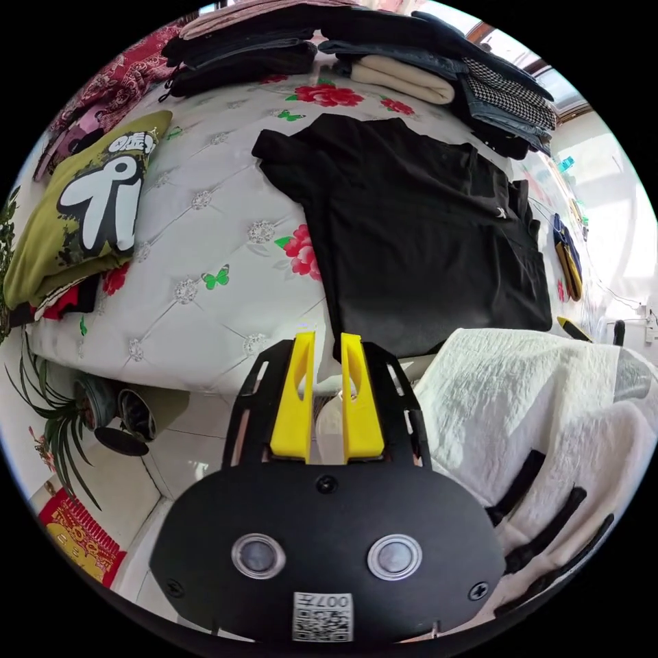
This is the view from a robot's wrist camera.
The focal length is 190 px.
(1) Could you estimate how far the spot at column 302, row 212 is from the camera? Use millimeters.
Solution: 215mm
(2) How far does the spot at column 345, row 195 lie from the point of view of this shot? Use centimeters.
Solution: 21.1cm
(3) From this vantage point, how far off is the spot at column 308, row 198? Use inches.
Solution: 8.1in
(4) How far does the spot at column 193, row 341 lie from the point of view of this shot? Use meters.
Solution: 0.196m
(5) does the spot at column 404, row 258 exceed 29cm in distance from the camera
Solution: no
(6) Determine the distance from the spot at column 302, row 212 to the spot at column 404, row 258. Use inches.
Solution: 5.7in
